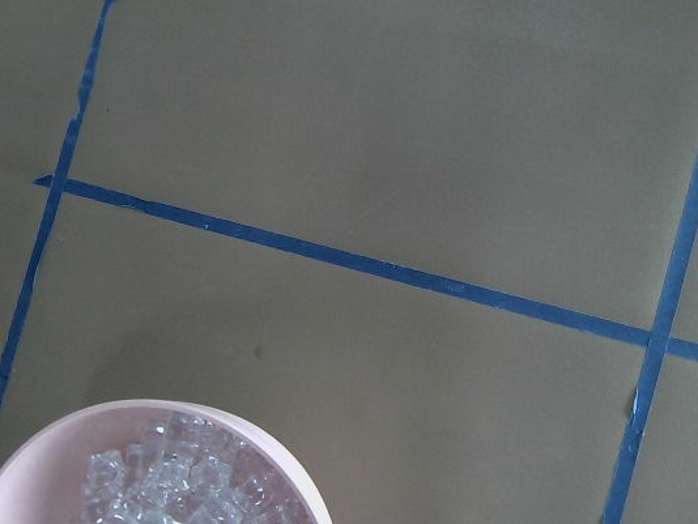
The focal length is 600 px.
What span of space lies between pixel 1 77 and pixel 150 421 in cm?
27.3

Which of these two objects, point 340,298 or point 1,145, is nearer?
point 340,298

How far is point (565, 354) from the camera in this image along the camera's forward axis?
1.184ft

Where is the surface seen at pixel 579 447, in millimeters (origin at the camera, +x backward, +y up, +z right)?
(-356, -111, 137)

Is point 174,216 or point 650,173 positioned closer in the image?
point 650,173

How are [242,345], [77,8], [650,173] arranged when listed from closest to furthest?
[650,173] < [242,345] < [77,8]

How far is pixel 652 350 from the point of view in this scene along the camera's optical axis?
1.157ft

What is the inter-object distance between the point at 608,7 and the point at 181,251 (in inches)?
12.37

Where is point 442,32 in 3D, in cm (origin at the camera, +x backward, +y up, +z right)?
(-38.5, 14.8, 6.0)

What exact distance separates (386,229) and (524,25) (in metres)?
0.155

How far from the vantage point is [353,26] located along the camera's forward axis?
39.6 centimetres

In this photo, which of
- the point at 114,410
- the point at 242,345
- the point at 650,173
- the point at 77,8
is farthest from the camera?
the point at 77,8

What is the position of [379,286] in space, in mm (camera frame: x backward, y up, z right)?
(-383, -16, 20)

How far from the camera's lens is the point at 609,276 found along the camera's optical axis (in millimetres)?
359

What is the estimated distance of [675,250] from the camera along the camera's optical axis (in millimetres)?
354

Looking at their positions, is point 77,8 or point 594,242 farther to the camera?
point 77,8

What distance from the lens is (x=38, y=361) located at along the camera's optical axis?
420mm

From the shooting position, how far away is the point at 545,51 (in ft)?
1.225

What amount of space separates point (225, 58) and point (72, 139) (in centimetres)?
12.2

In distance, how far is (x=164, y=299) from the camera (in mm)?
407

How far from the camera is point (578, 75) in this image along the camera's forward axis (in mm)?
369

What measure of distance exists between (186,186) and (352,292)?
13.4 cm

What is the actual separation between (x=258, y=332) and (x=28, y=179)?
0.651 ft
